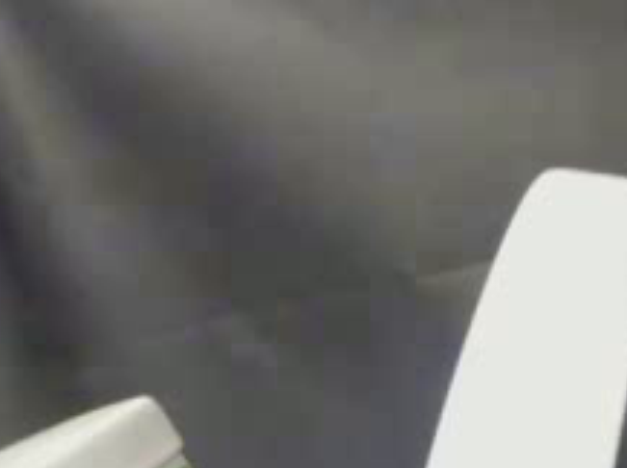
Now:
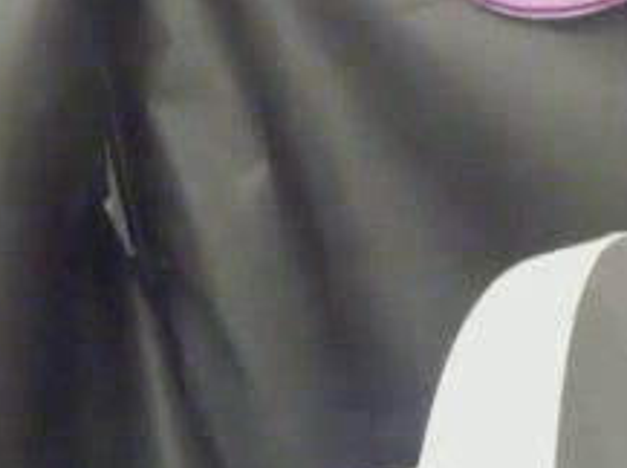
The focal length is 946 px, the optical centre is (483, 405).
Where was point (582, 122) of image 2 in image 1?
[242, 65]
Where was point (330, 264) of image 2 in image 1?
[13, 224]
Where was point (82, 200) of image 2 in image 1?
out of view
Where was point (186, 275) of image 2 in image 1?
out of view
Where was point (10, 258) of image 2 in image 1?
out of view
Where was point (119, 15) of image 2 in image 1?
out of view
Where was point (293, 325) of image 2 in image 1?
out of view
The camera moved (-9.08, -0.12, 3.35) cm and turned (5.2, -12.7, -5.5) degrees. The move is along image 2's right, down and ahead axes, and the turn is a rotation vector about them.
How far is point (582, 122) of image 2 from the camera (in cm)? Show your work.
Match in image 1: (242, 65)
Lens distortion: too large to triangulate
Depth ~ 73.3 cm
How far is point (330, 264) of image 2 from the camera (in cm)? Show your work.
Match in image 1: (13, 224)
Lens distortion: too large to triangulate
Depth ~ 80.6 cm
